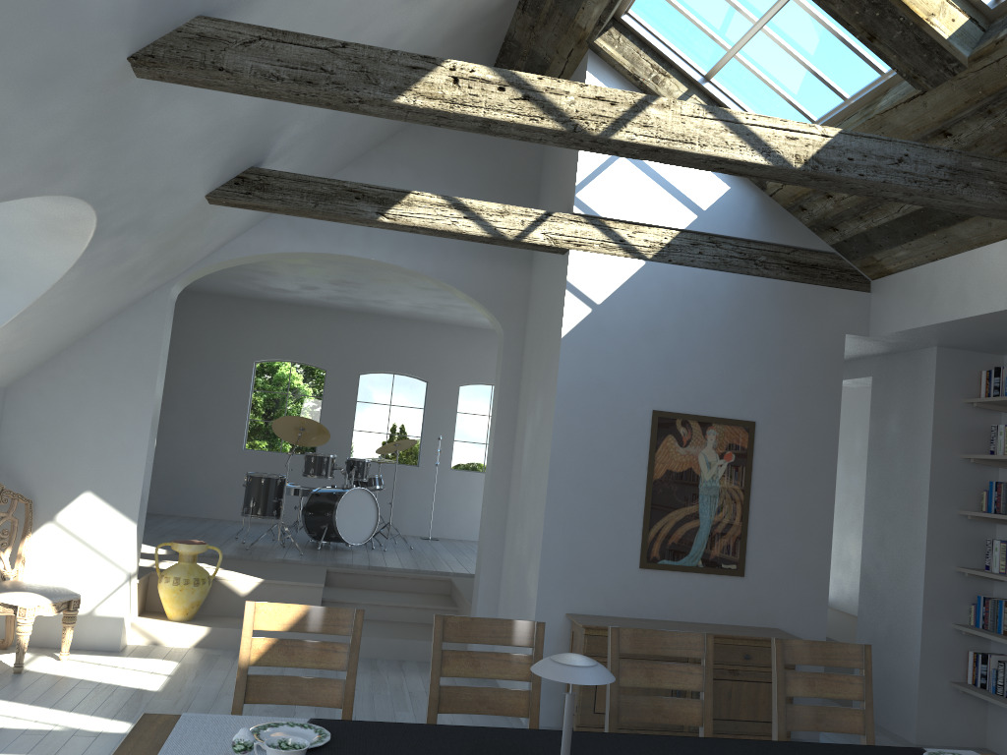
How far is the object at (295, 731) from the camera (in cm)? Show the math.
Edge pixels: (252, 736), (330, 733)
True span: about 23.7 cm
Apparent span = sqrt((330 - 252)^2 + (736 - 733)^2) = 78 px
Focal length: about 870 px
Distance from the camera = focal length * true span / apparent span = 870 * 23.7 / 78 = 264.3 cm
